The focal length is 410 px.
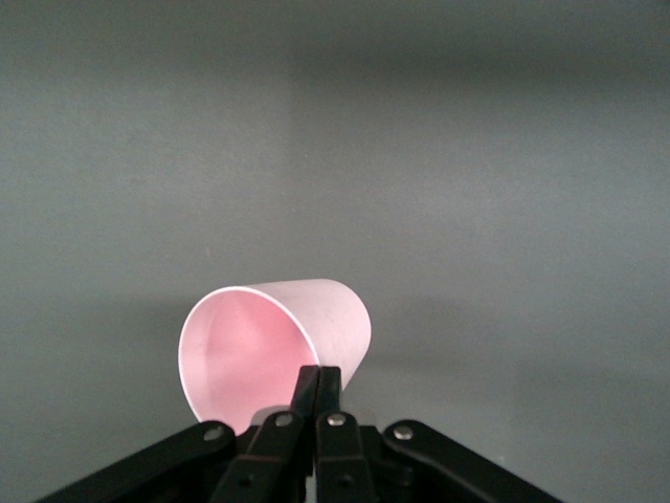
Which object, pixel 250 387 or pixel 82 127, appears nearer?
pixel 250 387

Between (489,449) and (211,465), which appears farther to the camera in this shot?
(489,449)

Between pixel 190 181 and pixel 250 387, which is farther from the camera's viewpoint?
pixel 190 181

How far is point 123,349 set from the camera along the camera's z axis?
0.362 metres

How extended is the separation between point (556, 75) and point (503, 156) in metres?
0.076

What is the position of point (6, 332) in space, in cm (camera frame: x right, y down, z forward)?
(-30.3, 7.3, 36.8)

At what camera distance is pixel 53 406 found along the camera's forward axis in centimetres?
36.9

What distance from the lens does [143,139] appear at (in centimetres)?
34.9

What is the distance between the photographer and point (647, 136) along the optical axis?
32.2 cm

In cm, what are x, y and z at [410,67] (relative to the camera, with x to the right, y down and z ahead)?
(6.0, -15.2, 33.1)

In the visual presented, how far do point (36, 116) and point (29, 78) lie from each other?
34mm

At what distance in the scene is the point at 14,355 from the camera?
36.9cm

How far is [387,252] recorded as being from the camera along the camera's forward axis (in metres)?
0.341

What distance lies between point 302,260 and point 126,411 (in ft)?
0.699

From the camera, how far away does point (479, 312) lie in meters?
0.339

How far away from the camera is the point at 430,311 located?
0.342 meters

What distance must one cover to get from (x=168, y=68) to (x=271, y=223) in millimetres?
160

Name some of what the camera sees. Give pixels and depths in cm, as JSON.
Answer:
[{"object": "pink cup", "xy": [275, 354], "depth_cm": 22.9}, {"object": "table", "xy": [503, 157], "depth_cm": 33.1}]
